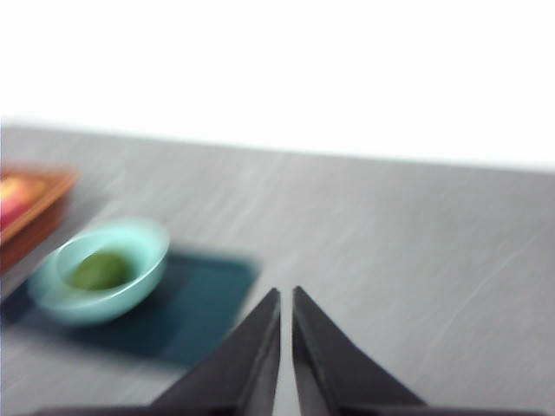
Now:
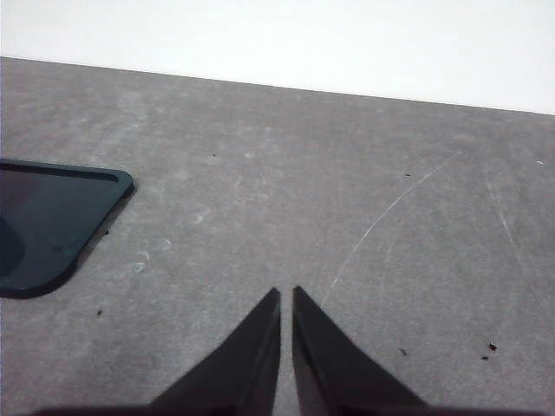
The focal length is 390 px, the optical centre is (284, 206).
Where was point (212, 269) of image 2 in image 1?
hidden
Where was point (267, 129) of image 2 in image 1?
[356, 203]
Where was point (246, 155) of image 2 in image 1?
[339, 233]
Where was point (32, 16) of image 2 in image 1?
[166, 99]
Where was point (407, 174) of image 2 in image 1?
[484, 256]
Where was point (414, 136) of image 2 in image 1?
[494, 209]
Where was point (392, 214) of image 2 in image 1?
[467, 301]
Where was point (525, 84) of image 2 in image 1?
out of view
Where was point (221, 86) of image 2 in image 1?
[315, 152]
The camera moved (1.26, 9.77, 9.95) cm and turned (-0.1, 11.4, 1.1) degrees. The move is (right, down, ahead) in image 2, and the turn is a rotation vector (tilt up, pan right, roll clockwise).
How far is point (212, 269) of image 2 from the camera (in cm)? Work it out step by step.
Match in image 1: hidden, so can't triangulate
Estimated depth: about 29.8 cm
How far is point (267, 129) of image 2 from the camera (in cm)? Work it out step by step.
Match in image 1: (356, 203)
Lens distortion: small
With the camera's turn undone = (356, 203) rotated by (0.1, -11.4, -1.1) degrees = (278, 202)
Disparity in y = 202 - 129 = 73 px
Pixels from centre = 202 - 206 = -4 px
Depth = (focal length * move down - pixels from centre * move ahead) / disparity = (390 * 9.77 - (-4) * 9.95) / 73 = (3810.3 - (-39.8)) / 73 = 3850.1 / 73 = 52.7 cm
